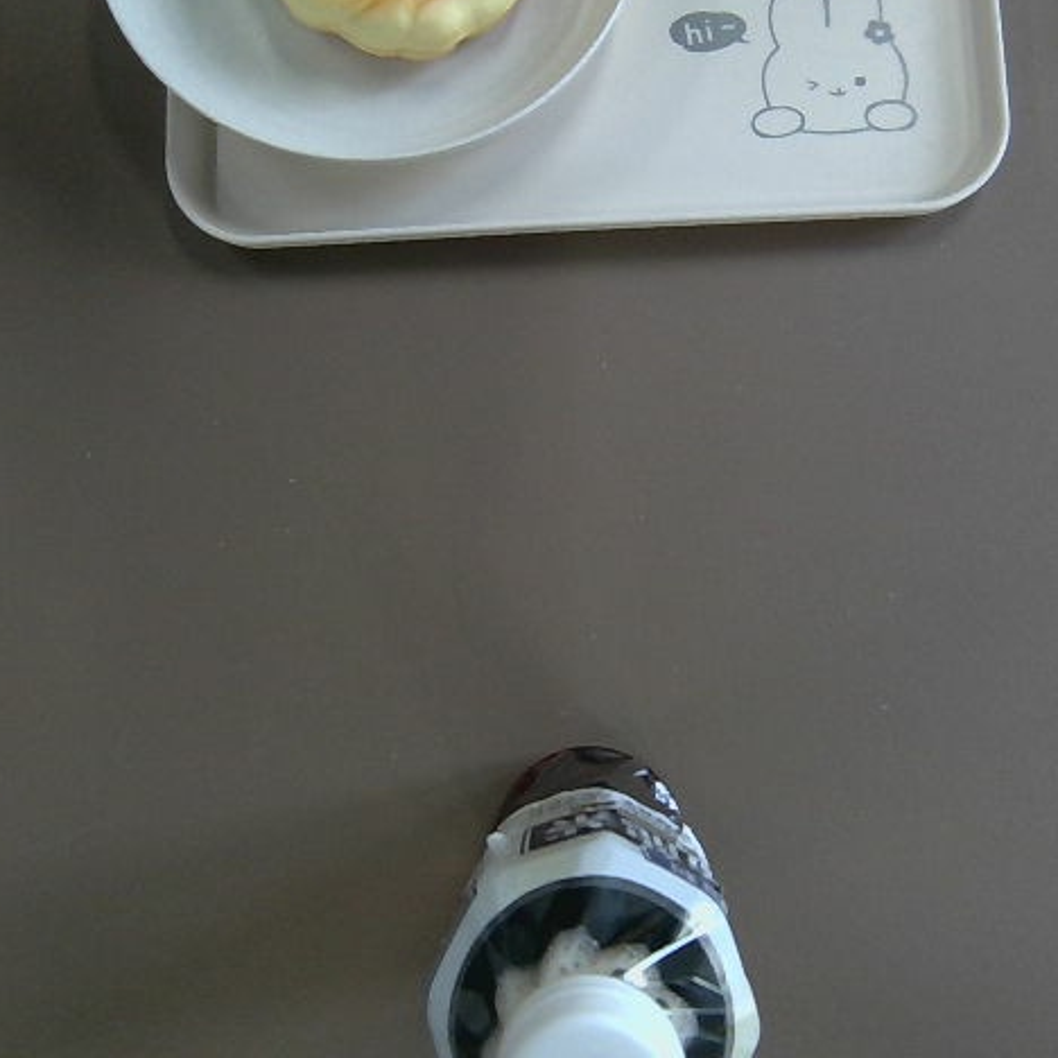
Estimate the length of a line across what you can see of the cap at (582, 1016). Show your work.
Actual size ≈ 2.5 cm
Edge pixels: (514, 1016), (668, 1016)
Size in the image = 668 - 514 = 154 px
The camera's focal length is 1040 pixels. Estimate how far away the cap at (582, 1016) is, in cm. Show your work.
Depth = focal length · actual size / size in the image = 1040 · 2.5 / 154 = 16.9 cm
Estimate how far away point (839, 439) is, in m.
0.375
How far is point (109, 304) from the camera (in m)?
0.397
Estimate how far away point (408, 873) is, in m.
0.366
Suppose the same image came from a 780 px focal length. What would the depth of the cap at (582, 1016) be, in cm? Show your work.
Depth = focal length · actual size / size in the image = 780 · 2.5 / 154 = 12.7 cm
